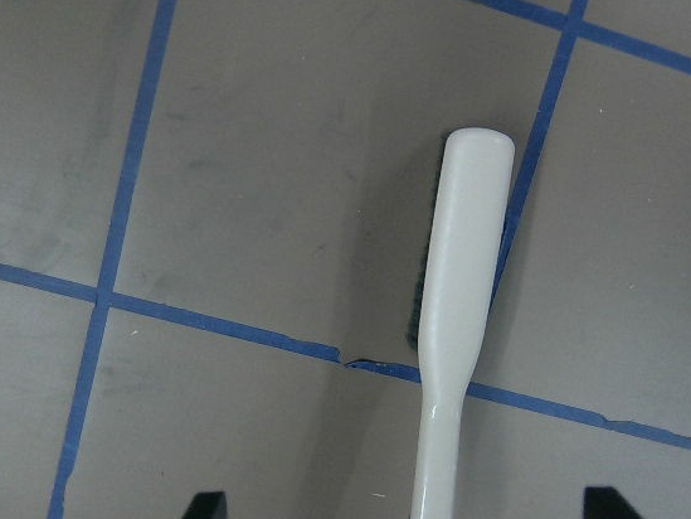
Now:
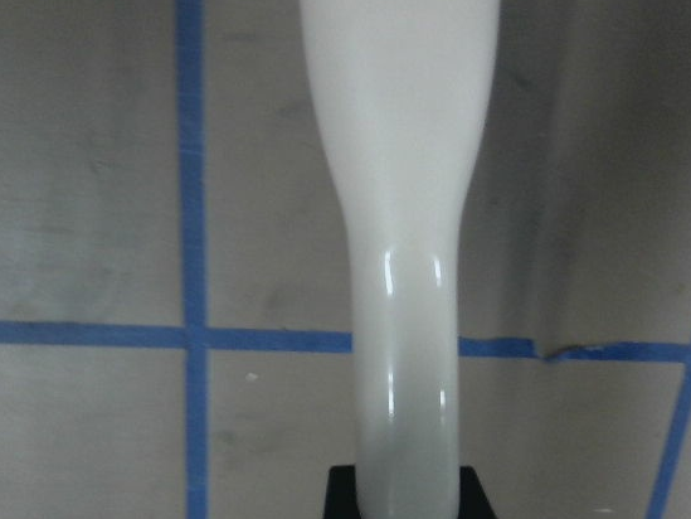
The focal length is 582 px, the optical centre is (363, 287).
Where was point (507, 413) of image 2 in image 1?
[313, 401]
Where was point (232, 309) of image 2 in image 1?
[131, 282]
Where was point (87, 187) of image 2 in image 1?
[56, 184]
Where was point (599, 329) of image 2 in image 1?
[385, 352]
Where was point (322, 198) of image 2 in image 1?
[204, 221]
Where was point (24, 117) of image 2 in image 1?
[29, 136]
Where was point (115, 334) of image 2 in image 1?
[50, 283]
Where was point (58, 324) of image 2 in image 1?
[16, 268]
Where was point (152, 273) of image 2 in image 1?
[84, 248]
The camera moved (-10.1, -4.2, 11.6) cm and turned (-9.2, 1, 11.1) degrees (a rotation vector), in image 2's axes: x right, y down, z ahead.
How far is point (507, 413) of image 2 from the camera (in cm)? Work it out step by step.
Match in image 1: (313, 401)
Lens distortion: small
Without the rotation = (313, 401) rotated by (9.2, -1, -11.1) degrees = (317, 315)
Shift in x = 317 - 507 = -190 px
Pixels from centre = 317 - 363 = -46 px
Depth = (focal length × move right - pixels from centre × move ahead) / shift = (582 × (-10.1) - (-46) × 11.6) / (-190) = (-5878.2 - (-533.6)) / (-190) = -5344.6 / (-190) = 28.1 cm
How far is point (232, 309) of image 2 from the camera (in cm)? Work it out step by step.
Match in image 1: (131, 282)
Lens distortion: small
Without the rotation = (131, 282) rotated by (9.2, -1, -11.1) degrees = (112, 235)
Shift in x = 112 - 232 = -120 px
Pixels from centre = 112 - 363 = -251 px
Depth = (focal length × move right - pixels from centre × move ahead) / shift = (582 × (-10.1) - (-251) × 11.6) / (-120) = (-5878.2 - (-2911.6)) / (-120) = -2966.6 / (-120) = 24.7 cm
